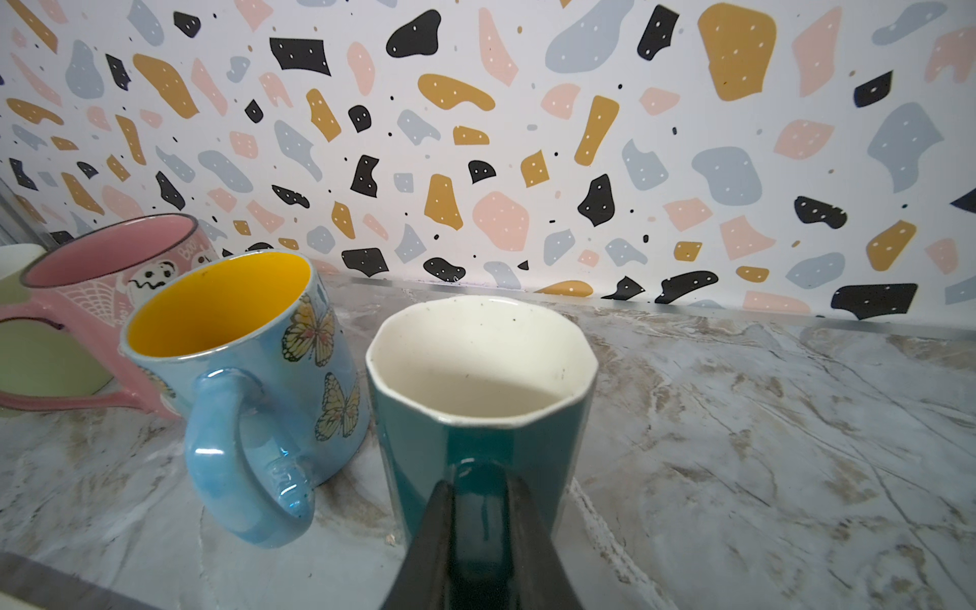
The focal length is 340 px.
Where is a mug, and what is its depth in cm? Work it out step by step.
Position in the image: (282, 422)
Opposite edges: (197, 270), (313, 488)
Span in the image = √((313 − 197)² + (488 − 270)²) = 247 px
True span ≈ 12.9 cm
Distance from the camera = focal length × true span / span in the image = 340 × 12.9 / 247 = 17.8 cm
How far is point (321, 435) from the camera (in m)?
0.19
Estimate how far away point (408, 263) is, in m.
0.40
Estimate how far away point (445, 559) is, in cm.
6.1
